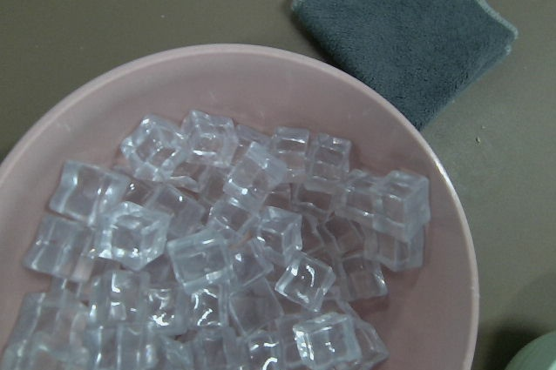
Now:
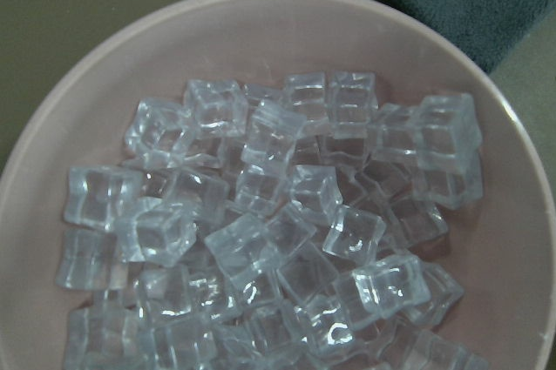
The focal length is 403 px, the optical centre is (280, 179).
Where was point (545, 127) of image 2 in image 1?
[466, 181]
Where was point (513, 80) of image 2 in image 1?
[440, 139]
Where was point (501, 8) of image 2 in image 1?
[429, 77]
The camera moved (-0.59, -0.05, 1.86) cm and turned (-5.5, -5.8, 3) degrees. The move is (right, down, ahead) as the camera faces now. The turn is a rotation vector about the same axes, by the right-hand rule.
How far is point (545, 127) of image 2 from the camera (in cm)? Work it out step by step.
Match in image 1: (466, 181)
Lens distortion: small
Corrected for the turn = (466, 181) rotated by (5.5, 5.8, -3) degrees = (518, 130)
Disparity in x = 518 − 545 = -27 px
Pixels from centre = 518 − 280 = 238 px
Depth = (focal length × move right − pixels from centre × move ahead) / disparity = (403 × (-0.59) − 238 × 1.86) / (-27) = (-237.77 − 442.68) / (-27) = -680.45 / (-27) = 25.2 cm
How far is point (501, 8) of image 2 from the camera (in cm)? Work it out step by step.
Match in image 1: (429, 77)
Lens distortion: small
Corrected for the turn = (429, 77) rotated by (5.5, 5.8, -3) degrees = (476, 20)
Disparity in x = 476 − 501 = -25 px
Pixels from centre = 476 − 280 = 196 px
Depth = (focal length × move right − pixels from centre × move ahead) / disparity = (403 × (-0.59) − 196 × 1.86) / (-25) = (-237.77 − 364.56) / (-25) = -602.33 / (-25) = 24.1 cm
